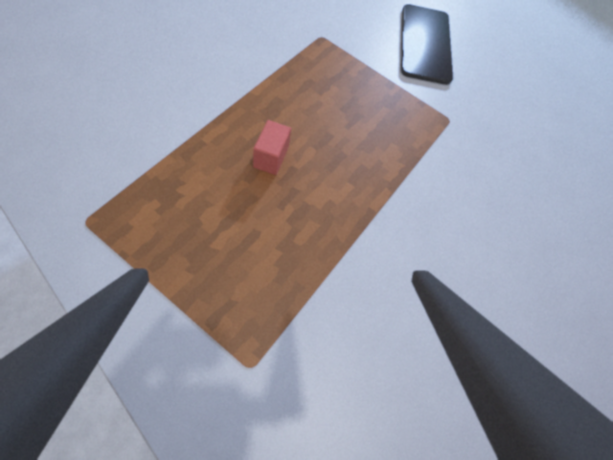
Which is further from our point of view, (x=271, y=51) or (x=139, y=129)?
(x=271, y=51)

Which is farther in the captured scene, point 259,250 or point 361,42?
point 361,42

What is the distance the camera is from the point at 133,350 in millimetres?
292

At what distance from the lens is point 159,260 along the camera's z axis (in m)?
0.325

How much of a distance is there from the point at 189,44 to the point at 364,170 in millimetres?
273

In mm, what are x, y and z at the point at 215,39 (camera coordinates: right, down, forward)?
(-116, -243, 454)

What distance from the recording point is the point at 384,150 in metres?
0.413

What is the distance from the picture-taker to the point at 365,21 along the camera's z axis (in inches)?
20.02

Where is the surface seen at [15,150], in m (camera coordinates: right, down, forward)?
(-0.290, -0.079, 0.354)

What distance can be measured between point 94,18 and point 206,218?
1.039ft

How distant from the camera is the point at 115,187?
0.351 metres

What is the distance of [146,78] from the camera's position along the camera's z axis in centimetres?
41.4

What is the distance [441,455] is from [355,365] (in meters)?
0.096

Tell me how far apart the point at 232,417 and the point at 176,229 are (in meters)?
0.173

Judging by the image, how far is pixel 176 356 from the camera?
0.295m

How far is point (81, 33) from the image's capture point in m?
0.430

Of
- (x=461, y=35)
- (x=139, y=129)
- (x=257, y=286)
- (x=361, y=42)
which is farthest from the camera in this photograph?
(x=461, y=35)

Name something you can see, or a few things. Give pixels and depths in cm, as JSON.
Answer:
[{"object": "phone", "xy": [426, 45], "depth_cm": 49.1}, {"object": "block", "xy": [271, 147], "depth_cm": 35.2}]
